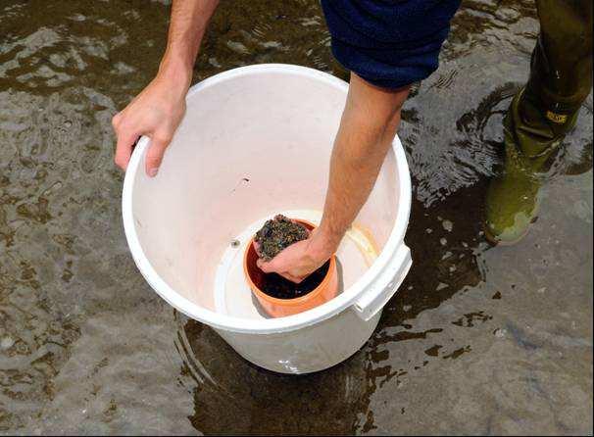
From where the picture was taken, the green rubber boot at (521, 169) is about 1.55 metres away.
